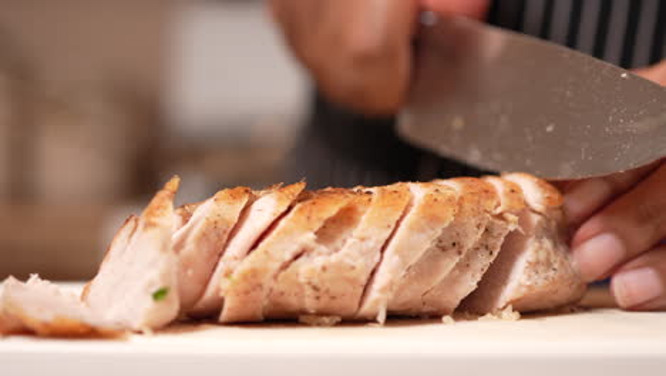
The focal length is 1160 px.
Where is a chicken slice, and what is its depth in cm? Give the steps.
Pixel: (140, 269)
Edge pixels: (121, 326), (172, 178)
Apparent span = √((172 - 121)² + (326 - 178)²) = 157 px
Physical span ≈ 4.6 cm
Depth = focal length · physical span / apparent span = 1160 · 4.6 / 157 = 34.0 cm
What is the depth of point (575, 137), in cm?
41.8
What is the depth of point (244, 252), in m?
0.353
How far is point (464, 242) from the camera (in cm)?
36.7
